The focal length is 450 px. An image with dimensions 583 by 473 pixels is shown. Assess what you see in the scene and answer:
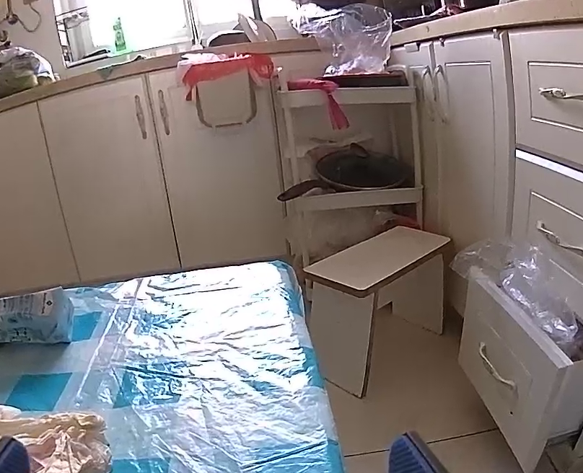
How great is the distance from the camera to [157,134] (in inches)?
51.95

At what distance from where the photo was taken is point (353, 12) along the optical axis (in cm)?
100.6

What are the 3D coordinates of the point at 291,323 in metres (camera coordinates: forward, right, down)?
(0.406, 0.000, 0.080)

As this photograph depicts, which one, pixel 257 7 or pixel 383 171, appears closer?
pixel 383 171

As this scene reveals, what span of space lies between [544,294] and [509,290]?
0.064 m

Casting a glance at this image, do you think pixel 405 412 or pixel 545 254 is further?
pixel 405 412

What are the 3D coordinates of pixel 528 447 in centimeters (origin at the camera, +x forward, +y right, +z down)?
(57.4, 39.2, 30.3)

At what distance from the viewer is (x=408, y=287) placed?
1.166 metres

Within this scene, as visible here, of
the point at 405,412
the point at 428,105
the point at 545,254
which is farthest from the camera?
the point at 428,105

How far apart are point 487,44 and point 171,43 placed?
4.435ft

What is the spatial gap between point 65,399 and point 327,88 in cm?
94.9

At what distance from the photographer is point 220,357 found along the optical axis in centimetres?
36.2

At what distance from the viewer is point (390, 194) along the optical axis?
1.212m

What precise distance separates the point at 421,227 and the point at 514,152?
0.505 metres

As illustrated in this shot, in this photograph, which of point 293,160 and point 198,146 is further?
point 198,146

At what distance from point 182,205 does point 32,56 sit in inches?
30.20

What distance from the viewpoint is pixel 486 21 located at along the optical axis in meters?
0.719

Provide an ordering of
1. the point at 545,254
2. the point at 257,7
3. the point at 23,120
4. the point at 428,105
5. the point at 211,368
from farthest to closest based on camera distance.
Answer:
the point at 257,7 > the point at 23,120 > the point at 428,105 > the point at 545,254 > the point at 211,368

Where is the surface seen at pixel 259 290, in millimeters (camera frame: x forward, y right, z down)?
(474, -34, 57)

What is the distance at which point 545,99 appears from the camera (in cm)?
62.0

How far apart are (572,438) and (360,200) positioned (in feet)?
2.615

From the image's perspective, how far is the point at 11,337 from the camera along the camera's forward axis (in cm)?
38.3

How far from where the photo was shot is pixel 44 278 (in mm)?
1420
